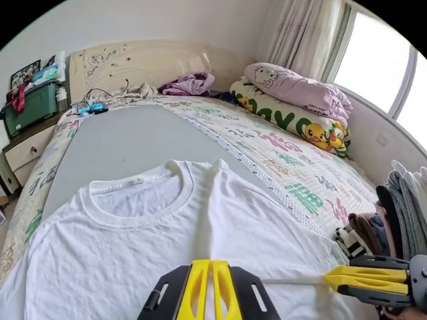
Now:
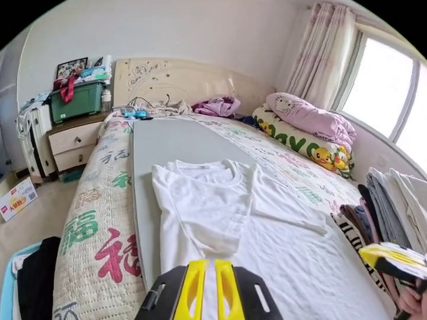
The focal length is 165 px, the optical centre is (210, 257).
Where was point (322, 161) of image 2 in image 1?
[316, 139]
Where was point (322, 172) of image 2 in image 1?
[316, 153]
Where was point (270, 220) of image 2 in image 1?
hidden
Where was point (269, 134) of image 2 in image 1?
[250, 110]
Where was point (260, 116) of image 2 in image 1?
[239, 90]
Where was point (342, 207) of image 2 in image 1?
[352, 217]
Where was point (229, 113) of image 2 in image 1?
[202, 90]
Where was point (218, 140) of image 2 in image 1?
[177, 126]
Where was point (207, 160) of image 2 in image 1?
[148, 166]
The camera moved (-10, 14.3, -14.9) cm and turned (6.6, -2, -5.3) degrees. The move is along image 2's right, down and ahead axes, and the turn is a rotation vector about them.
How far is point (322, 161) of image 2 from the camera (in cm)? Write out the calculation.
Match in image 1: (316, 139)
Lens distortion: too large to triangulate
Depth by eye ~ 94.0 cm
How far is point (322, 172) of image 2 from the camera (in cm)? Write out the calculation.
Match in image 1: (316, 153)
Lens distortion: too large to triangulate
Depth by eye ~ 82.9 cm
